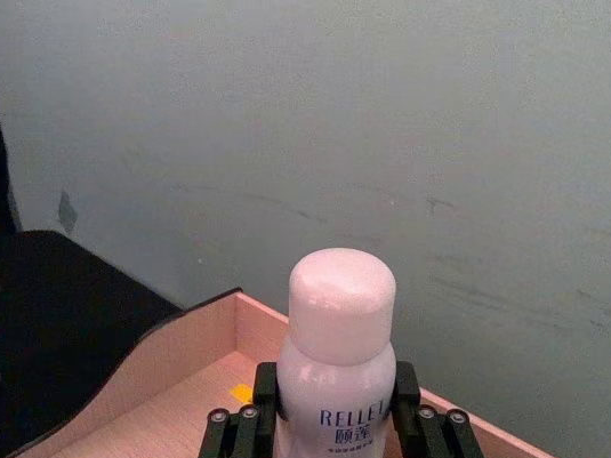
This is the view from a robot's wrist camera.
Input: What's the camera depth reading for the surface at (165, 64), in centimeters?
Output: About 48.0 centimeters
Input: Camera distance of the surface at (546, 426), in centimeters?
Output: About 31.5 centimeters
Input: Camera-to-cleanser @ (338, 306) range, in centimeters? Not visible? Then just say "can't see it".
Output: About 13.2 centimeters
